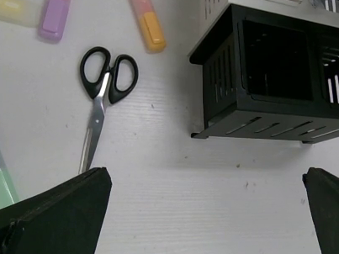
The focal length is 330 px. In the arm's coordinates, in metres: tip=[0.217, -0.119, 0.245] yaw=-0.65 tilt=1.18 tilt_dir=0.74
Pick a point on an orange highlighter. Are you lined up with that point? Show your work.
Orange highlighter: pixel (144, 7)
Where the gripper would land if it went straight down: (131, 203)
Offset right in the image ≈ -0.002 m
Offset up in the image ≈ 0.234 m
Image right, in the arm's axes = (cos(yaw), sin(yaw)) = (cos(-0.65), sin(-0.65)) = (0.796, -0.605)
Image up, in the arm's axes = (-sin(yaw), cos(yaw)) = (0.605, 0.796)
Move = offset right × image right + offset up × image up = -0.002 × (0.796, -0.605) + 0.234 × (0.605, 0.796) = (0.140, 0.187) m
Target = tip + move = (0.217, -0.119) + (0.140, 0.187) = (0.357, 0.068) m
Length of the move = √(0.140² + 0.187²) = 0.234 m
Lined up (within 0.02 m)? 0.234 ≥ 0.02, so no
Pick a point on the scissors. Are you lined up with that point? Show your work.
Scissors: pixel (100, 96)
Where the gripper would land if it went straight down: (131, 203)
Offset right in the image ≈ -0.042 m
Offset up in the image ≈ 0.118 m
Image right, in the arm's axes = (cos(yaw), sin(yaw)) = (cos(-0.65), sin(-0.65)) = (0.796, -0.605)
Image up, in the arm's axes = (-sin(yaw), cos(yaw)) = (0.605, 0.796)
Move = offset right × image right + offset up × image up = -0.042 × (0.796, -0.605) + 0.118 × (0.605, 0.796) = (0.038, 0.119) m
Target = tip + move = (0.217, -0.119) + (0.038, 0.119) = (0.255, 0.000) m
Length of the move = √(0.038² + 0.119²) = 0.125 m
Lined up (within 0.02 m)? 0.125 ≥ 0.02, so no
